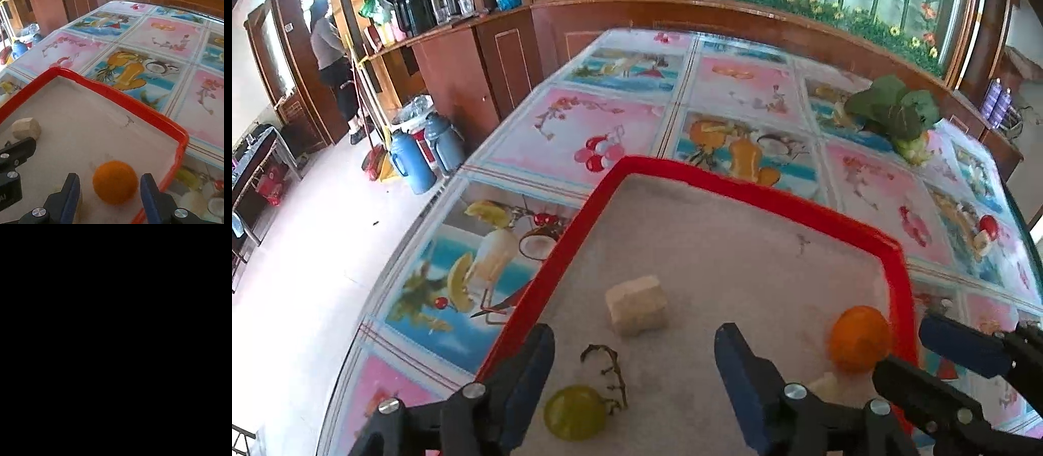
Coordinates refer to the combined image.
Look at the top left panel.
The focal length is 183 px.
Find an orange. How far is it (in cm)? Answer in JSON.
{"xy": [114, 182], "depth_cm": 13.6}
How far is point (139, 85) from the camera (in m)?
0.234
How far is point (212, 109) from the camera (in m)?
0.198
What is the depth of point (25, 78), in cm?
27.3
